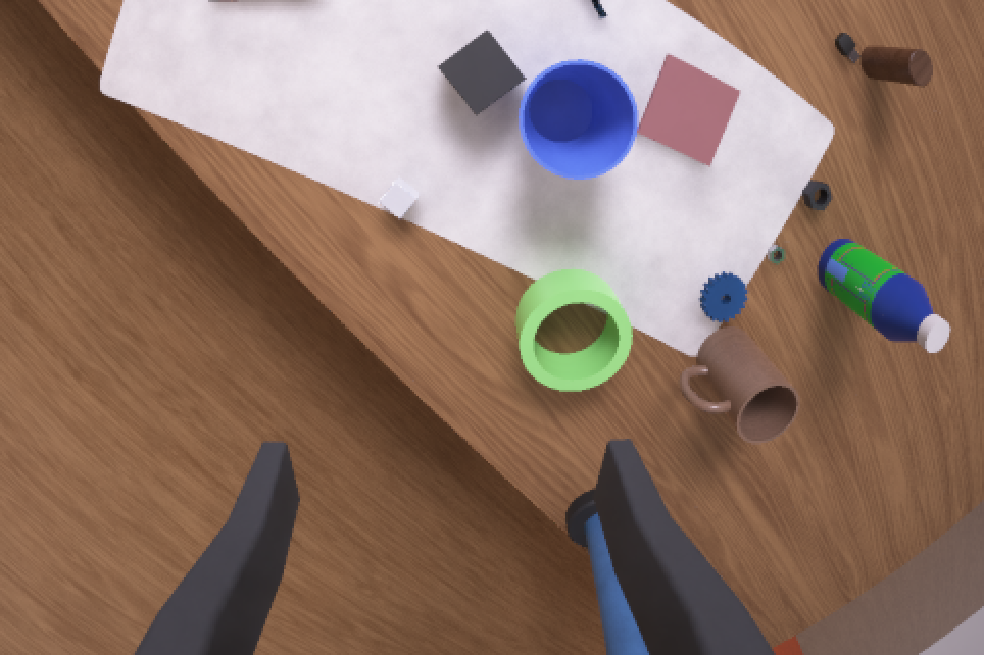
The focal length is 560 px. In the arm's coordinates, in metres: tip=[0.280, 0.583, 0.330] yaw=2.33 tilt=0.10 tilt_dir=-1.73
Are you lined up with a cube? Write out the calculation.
Cube: at (399, 198)
Where the gripper would land: (462, 162)
Offset right in the image ≈ -0.052 m
Offset up in the image ≈ -0.027 m
Image right, in the arm's axes = (cos(yaw), sin(yaw)) = (cos(2.33), sin(2.33)) = (-0.688, 0.725)
Image up, in the arm's axes = (-sin(yaw), cos(yaw)) = (-0.725, -0.688)
Move = offset right × image right + offset up × image up = -0.052 × (-0.688, 0.725) + (-0.027) × (-0.725, -0.688) = (0.055, -0.019) m
Target = tip + move = (0.280, 0.583) + (0.055, -0.019) = (0.335, 0.564) m
Length of the move = √(0.055² + (-0.019)²) = 0.058 m
Lined up (within 0.02 m)? 0.058 ≥ 0.02, so no
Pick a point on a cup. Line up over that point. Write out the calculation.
Cup: at (578, 119)
Where the gripper would land: (462, 162)
Offset right in the image ≈ 0.096 m
Offset up in the image ≈ 0.041 m
Image right, in the arm's axes = (cos(yaw), sin(yaw)) = (cos(2.33), sin(2.33)) = (-0.688, 0.725)
Image up, in the arm's axes = (-sin(yaw), cos(yaw)) = (-0.725, -0.688)
Move = offset right × image right + offset up × image up = 0.096 × (-0.688, 0.725) + 0.041 × (-0.725, -0.688) = (-0.096, 0.041) m
Target = tip + move = (0.280, 0.583) + (-0.096, 0.041) = (0.184, 0.624) m
Length of the move = √((-0.096)² + 0.041²) = 0.104 m
Lined up already (within 0.02 m)? 0.104 ≥ 0.02, so no
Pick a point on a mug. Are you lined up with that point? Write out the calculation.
Mug: at (738, 382)
Where the gripper would land: (462, 162)
Offset right in the image ≈ 0.248 m
Offset up in the image ≈ -0.163 m
Image right, in the arm's axes = (cos(yaw), sin(yaw)) = (cos(2.33), sin(2.33)) = (-0.688, 0.725)
Image up, in the arm's axes = (-sin(yaw), cos(yaw)) = (-0.725, -0.688)
Move = offset right × image right + offset up × image up = 0.248 × (-0.688, 0.725) + (-0.163) × (-0.725, -0.688) = (-0.052, 0.292) m
Target = tip + move = (0.280, 0.583) + (-0.052, 0.292) = (0.228, 0.875) m
Length of the move = √((-0.052)² + 0.292²) = 0.297 m
Lined up (within 0.02 m)? 0.297 ≥ 0.02, so no
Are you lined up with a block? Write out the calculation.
Block: at (482, 72)
Where the gripper would land: (462, 162)
Offset right in the image ≈ 0.014 m
Offset up in the image ≈ 0.077 m
Image right, in the arm's axes = (cos(yaw), sin(yaw)) = (cos(2.33), sin(2.33)) = (-0.688, 0.725)
Image up, in the arm's axes = (-sin(yaw), cos(yaw)) = (-0.725, -0.688)
Move = offset right × image right + offset up × image up = 0.014 × (-0.688, 0.725) + 0.077 × (-0.725, -0.688) = (-0.065, -0.043) m
Target = tip + move = (0.280, 0.583) + (-0.065, -0.043) = (0.215, 0.540) m
Length of the move = √((-0.065)² + (-0.043)²) = 0.078 m
Lined up (within 0.02 m)? 0.078 ≥ 0.02, so no
